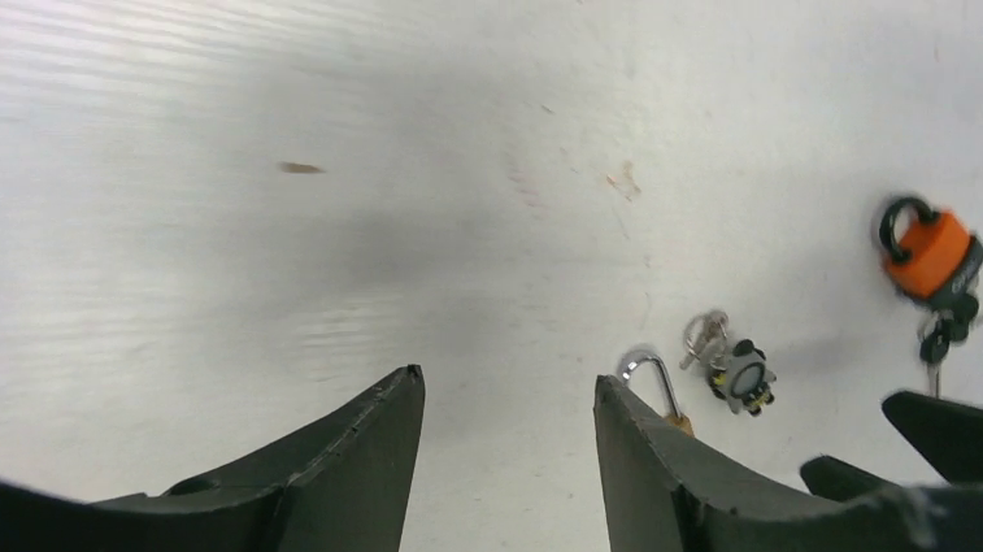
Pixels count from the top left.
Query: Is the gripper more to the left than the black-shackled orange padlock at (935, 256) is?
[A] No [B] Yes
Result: [B] Yes
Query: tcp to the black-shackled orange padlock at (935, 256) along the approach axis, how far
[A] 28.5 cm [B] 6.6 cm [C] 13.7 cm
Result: [C] 13.7 cm
